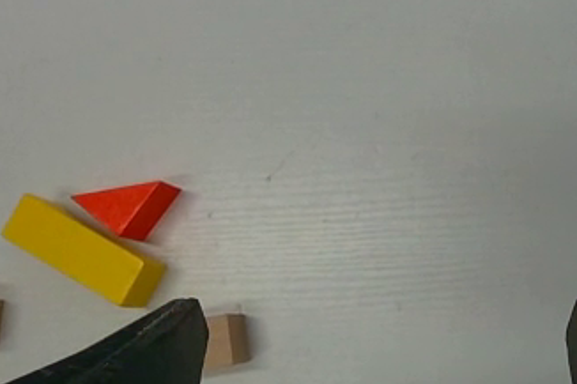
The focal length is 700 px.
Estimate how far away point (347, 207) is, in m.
0.348
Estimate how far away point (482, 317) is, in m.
0.333
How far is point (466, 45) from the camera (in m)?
0.352
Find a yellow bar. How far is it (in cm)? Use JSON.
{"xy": [123, 275], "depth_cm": 33.1}
